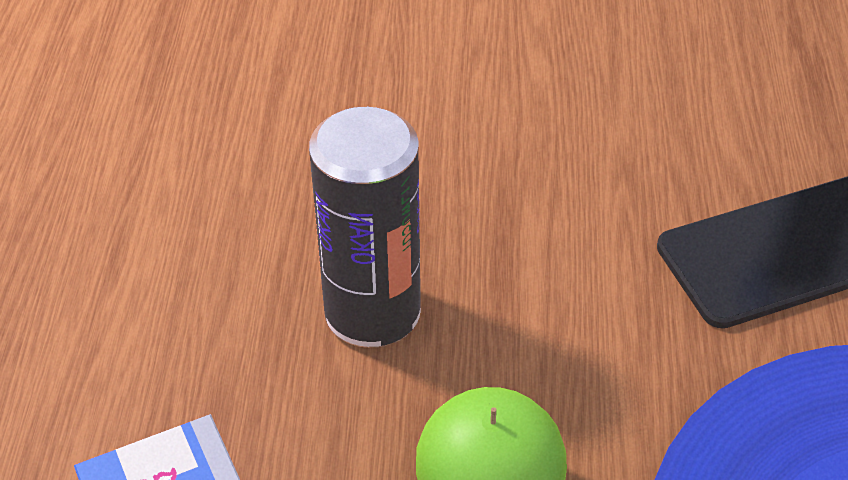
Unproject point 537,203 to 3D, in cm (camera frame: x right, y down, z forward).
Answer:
(6.8, -2.2, 82.3)

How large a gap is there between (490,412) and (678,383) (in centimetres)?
13.9

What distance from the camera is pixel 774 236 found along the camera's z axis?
79.2 cm

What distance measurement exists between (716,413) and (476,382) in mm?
126

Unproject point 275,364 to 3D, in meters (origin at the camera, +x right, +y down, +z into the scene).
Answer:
(-0.080, 0.067, 0.742)

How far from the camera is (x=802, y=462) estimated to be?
2.271 ft

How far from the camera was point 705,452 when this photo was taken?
0.687 meters

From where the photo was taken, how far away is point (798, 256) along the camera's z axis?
2.565 ft

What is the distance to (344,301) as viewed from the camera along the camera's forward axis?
0.721m

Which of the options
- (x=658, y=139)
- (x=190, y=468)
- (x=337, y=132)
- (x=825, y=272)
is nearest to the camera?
(x=190, y=468)

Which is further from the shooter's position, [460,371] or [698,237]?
[698,237]

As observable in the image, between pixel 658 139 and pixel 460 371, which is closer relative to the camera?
pixel 460 371

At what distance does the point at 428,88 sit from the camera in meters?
0.893

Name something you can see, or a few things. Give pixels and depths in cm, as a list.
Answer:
- can (367, 224): 67.3 cm

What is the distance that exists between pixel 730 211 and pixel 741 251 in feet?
0.107

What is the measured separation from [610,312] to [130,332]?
265mm

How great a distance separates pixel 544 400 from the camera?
0.725 metres

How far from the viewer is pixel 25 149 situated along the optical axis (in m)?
0.857
